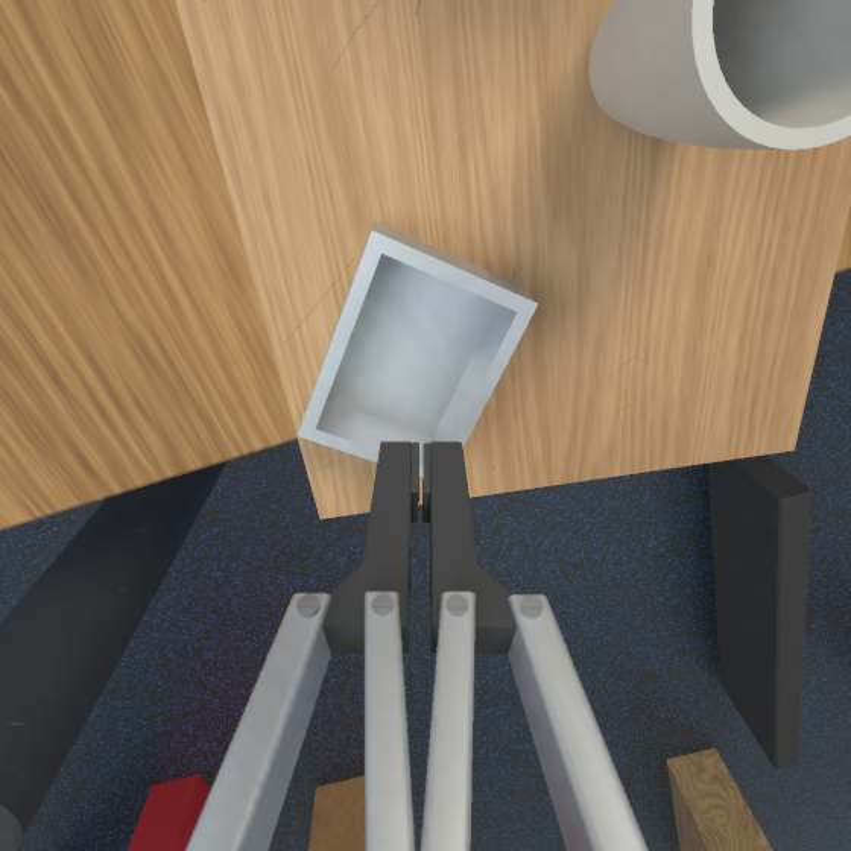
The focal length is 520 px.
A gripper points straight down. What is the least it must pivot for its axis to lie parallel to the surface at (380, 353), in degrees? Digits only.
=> 90
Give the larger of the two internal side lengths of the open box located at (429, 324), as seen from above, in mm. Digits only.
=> 65
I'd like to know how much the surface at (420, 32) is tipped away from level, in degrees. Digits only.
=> 0
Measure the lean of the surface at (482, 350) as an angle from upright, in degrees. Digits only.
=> 2
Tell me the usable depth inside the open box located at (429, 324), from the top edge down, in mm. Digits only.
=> 26
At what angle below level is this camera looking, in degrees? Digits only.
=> 63
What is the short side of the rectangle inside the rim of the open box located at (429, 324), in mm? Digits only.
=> 48
